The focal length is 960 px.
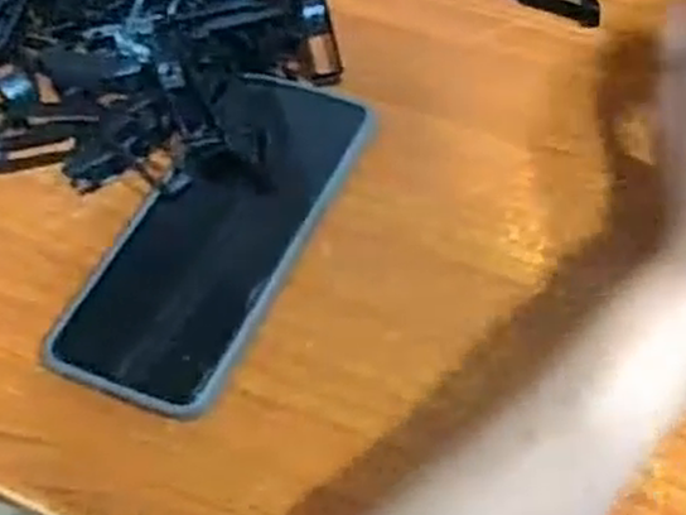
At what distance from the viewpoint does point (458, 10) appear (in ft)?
1.651

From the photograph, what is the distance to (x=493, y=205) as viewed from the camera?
434 millimetres

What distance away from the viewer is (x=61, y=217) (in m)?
0.479

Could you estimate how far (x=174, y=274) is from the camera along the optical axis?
1.436 feet

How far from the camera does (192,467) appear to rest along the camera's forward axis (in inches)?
15.54

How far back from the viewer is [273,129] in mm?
458

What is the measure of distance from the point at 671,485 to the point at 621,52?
21.7cm

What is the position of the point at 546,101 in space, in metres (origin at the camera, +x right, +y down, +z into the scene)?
(0.100, -0.077, 0.459)

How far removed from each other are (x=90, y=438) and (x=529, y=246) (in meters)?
0.192

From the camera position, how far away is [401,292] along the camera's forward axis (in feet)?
1.375

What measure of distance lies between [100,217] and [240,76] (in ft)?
0.305

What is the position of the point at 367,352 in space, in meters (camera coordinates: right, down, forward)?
(0.012, 0.038, 0.407)

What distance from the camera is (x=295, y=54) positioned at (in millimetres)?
501

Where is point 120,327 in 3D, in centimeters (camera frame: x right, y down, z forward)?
(-8.9, 2.7, 42.9)

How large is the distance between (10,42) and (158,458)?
9.48 inches

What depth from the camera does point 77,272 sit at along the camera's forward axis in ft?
1.502

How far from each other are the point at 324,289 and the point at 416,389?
62 millimetres

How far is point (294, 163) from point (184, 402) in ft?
0.383
